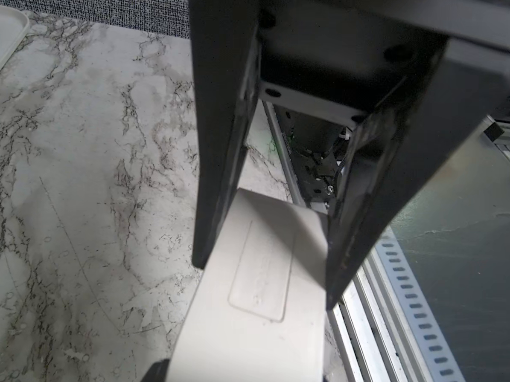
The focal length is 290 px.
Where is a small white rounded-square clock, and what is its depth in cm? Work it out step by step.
Location: (253, 306)
Edges: (188, 310), (323, 352)
Apparent size = √((323 − 188)² + (352 − 310)²) = 141 px
Physical size ≈ 3.6 cm
Depth = focal length × physical size / apparent size = 290 × 3.6 / 141 = 7.4 cm
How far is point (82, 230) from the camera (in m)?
0.28
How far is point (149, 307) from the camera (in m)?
0.26
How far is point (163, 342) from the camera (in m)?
0.24
